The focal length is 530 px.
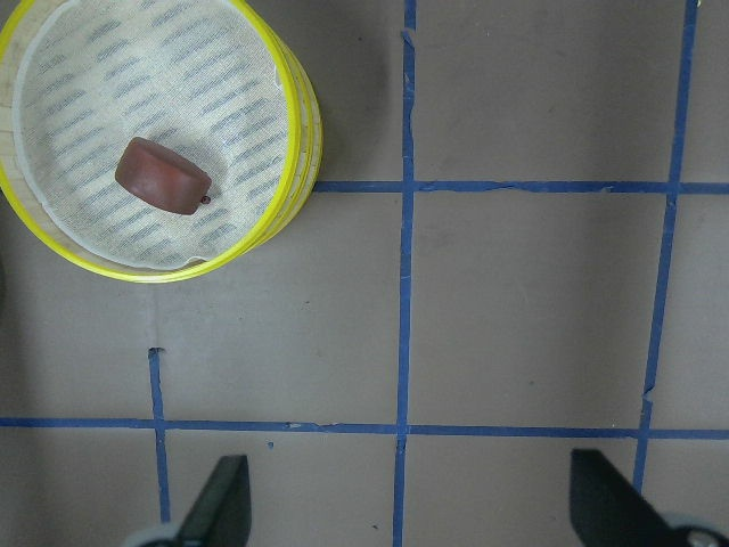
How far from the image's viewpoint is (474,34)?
45.5 cm

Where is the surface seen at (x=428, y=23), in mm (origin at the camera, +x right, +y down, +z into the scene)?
(53, -215, 455)

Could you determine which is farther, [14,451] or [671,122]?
[14,451]

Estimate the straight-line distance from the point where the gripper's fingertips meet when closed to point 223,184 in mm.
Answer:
297

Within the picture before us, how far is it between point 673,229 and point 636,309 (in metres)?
0.080

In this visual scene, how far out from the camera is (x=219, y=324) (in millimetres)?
514

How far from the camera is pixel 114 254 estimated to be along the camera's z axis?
404mm

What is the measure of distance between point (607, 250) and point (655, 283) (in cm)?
5.6

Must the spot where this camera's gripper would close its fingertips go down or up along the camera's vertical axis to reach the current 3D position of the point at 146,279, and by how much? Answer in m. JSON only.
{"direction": "up", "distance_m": 0.053}

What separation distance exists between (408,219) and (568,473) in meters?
0.301

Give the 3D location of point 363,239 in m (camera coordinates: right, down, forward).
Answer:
(-0.003, -0.031, 0.493)

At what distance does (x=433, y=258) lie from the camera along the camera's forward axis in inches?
19.44

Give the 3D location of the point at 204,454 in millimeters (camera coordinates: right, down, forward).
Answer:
(-166, 185, 541)

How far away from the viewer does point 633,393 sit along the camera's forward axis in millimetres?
511

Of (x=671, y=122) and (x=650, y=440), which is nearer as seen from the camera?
(x=671, y=122)

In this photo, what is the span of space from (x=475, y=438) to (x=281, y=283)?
24.5 cm

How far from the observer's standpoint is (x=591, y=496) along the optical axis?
0.428 ft

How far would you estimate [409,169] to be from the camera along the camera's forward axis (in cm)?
47.9

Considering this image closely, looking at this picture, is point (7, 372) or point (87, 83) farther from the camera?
point (7, 372)

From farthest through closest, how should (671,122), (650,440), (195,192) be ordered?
(650,440) > (671,122) > (195,192)

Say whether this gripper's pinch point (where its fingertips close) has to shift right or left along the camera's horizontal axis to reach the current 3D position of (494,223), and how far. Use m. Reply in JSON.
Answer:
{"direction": "right", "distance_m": 0.105}

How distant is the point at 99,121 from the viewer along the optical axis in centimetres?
39.6

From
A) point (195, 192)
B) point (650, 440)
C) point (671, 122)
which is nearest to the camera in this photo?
point (195, 192)

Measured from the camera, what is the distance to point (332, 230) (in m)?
0.492

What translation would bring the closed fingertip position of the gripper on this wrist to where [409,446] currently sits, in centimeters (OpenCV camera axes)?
(3.1, 11.5, 37.0)

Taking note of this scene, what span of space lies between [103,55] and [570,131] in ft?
1.254

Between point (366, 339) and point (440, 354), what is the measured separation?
0.073 metres
